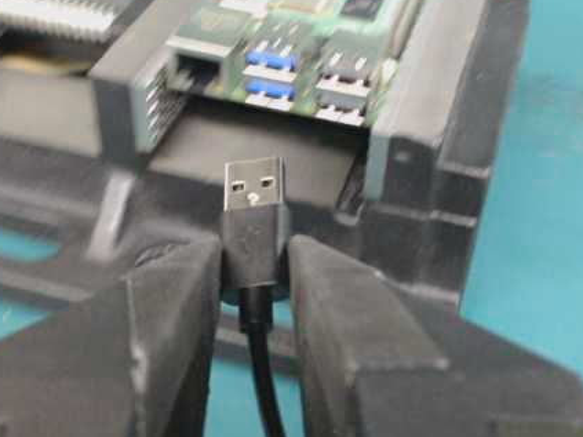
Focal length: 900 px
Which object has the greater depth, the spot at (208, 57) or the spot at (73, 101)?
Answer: The spot at (73, 101).
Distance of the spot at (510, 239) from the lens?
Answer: About 269 millimeters.
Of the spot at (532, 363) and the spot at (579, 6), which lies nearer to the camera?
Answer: The spot at (532, 363).
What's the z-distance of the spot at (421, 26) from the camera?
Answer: About 251 millimeters.
